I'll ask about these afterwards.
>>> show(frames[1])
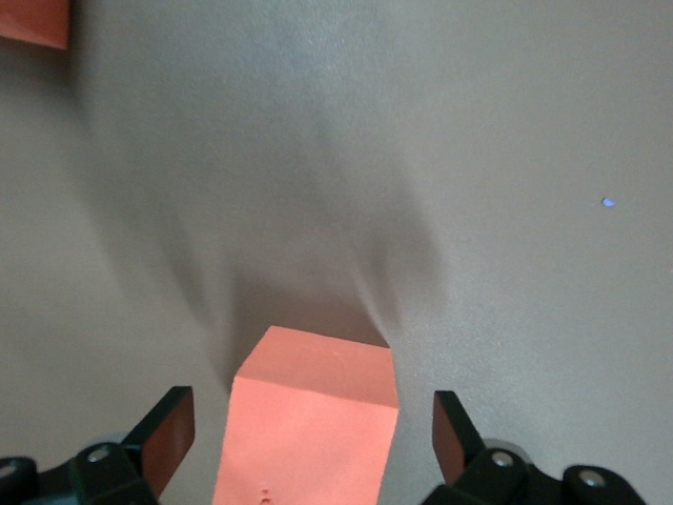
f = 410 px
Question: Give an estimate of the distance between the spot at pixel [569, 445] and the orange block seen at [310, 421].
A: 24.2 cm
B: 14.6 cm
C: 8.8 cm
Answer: B: 14.6 cm

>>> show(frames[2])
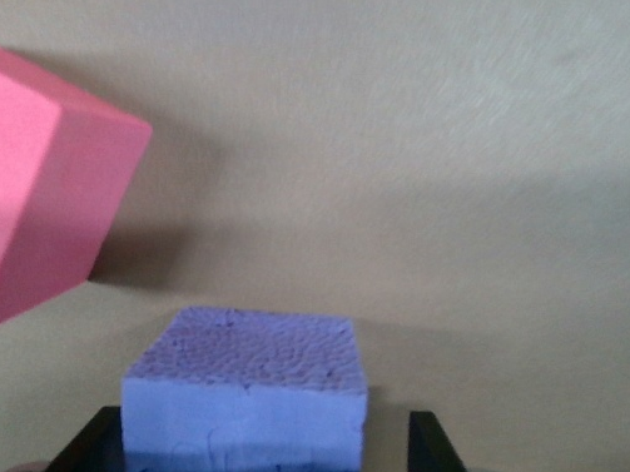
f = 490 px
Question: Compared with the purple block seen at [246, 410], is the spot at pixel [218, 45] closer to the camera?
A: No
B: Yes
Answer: A: No

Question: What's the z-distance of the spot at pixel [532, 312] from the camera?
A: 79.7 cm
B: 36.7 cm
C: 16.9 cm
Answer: C: 16.9 cm

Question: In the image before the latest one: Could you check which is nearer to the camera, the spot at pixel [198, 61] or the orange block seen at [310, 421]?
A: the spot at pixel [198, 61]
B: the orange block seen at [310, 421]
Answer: B: the orange block seen at [310, 421]

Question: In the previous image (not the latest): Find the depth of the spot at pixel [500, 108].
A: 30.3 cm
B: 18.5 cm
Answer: B: 18.5 cm

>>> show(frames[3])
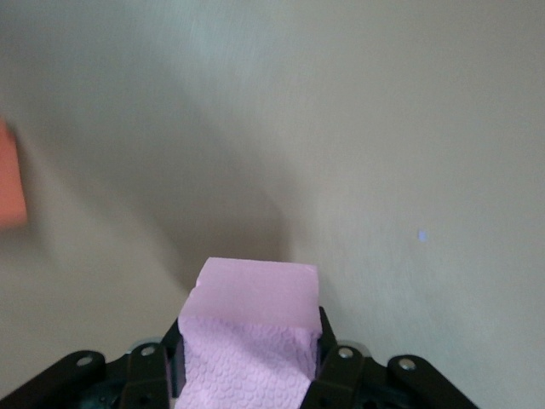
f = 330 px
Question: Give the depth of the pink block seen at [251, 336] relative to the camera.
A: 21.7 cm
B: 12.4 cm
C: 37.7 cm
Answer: B: 12.4 cm

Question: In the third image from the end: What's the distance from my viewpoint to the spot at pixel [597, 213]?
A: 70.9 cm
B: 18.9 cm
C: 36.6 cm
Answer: B: 18.9 cm

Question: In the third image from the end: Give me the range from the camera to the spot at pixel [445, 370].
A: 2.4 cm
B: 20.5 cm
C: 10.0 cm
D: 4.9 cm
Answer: B: 20.5 cm

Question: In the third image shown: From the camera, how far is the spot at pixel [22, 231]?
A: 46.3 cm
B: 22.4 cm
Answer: B: 22.4 cm

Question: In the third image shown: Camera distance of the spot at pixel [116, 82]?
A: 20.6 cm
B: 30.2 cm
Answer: A: 20.6 cm

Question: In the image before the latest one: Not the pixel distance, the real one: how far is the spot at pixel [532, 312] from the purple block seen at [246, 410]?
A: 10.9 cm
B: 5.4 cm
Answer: A: 10.9 cm

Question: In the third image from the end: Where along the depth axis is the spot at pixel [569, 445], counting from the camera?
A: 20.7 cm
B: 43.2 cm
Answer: A: 20.7 cm

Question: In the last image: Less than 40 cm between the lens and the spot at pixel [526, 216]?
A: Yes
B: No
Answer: A: Yes

